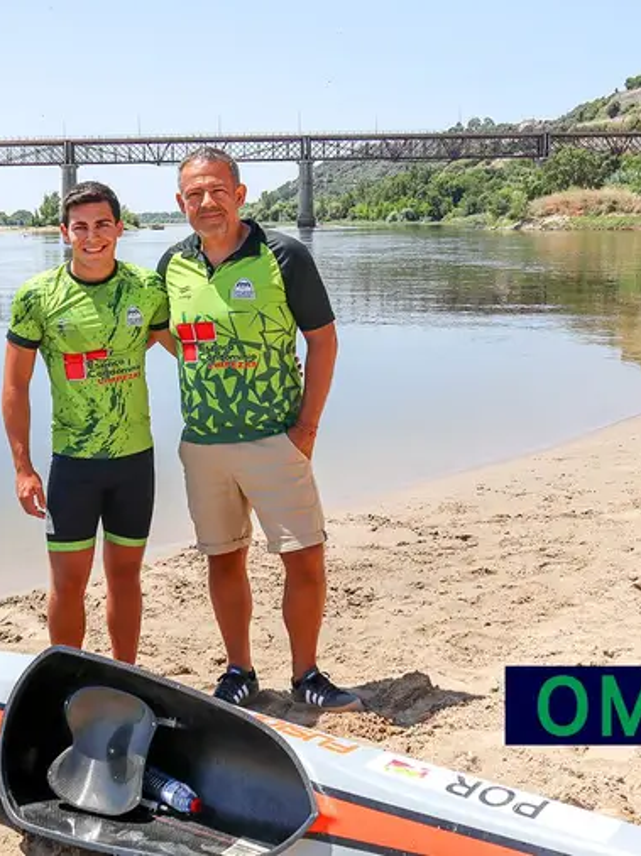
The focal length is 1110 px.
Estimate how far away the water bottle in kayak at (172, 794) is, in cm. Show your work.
Edge pixels: (143, 780), (201, 808)
Actual span ≈ 19.6 cm
Apparent span = √((201 − 143)² + (808 − 780)²) = 64 px
Depth = focal length × actual span / apparent span = 1110 × 19.6 / 64 = 339.9 cm
